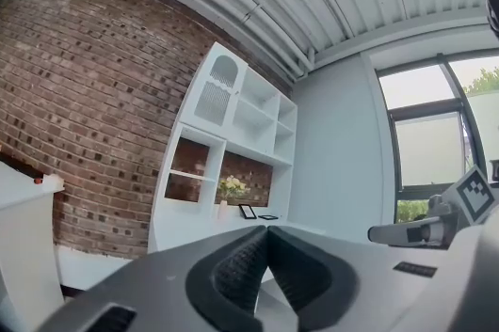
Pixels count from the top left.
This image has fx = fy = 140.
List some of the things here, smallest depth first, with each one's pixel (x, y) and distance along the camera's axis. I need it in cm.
- white counter: [179, 226], 54.4 cm
- white shelf cabinet: [227, 105], 84.1 cm
- flower vase: [223, 205], 90.0 cm
- small potted plant: [230, 187], 94.6 cm
- black photo frame: [246, 210], 107.8 cm

